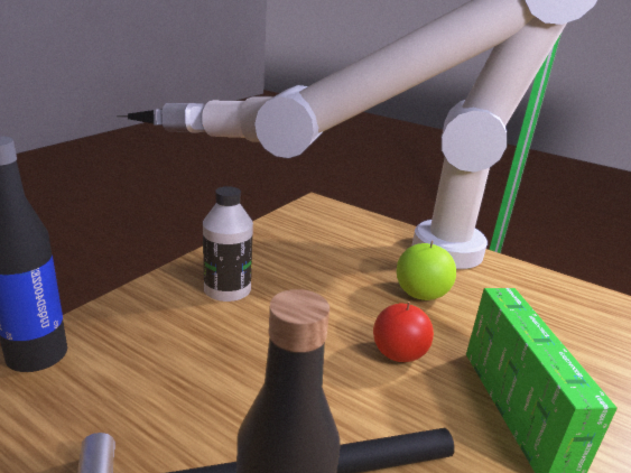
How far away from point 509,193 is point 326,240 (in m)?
1.725

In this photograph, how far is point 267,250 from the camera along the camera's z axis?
78.9cm

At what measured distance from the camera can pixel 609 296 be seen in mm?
752

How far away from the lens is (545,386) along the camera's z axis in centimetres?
45.3

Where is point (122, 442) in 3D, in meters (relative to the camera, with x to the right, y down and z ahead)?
(-0.170, 0.181, 0.456)

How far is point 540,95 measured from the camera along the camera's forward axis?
2.130 meters

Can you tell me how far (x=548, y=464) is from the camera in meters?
0.447

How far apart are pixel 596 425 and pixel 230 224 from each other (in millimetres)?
415

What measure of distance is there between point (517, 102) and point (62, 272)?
6.763 feet

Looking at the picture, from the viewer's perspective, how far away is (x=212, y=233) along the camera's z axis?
0.622m

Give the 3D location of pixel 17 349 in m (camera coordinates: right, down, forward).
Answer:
(-0.293, 0.111, 0.507)

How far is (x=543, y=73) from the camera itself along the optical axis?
6.883 feet

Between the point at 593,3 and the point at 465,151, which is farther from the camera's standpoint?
the point at 465,151

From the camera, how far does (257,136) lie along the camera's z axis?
724 mm

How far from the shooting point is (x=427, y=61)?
2.192 feet

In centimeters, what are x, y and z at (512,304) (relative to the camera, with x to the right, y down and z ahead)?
(20.1, 6.9, 54.0)

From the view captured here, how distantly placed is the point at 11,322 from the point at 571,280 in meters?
0.729

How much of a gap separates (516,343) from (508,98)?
1.122 ft

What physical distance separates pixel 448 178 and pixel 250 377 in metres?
0.405
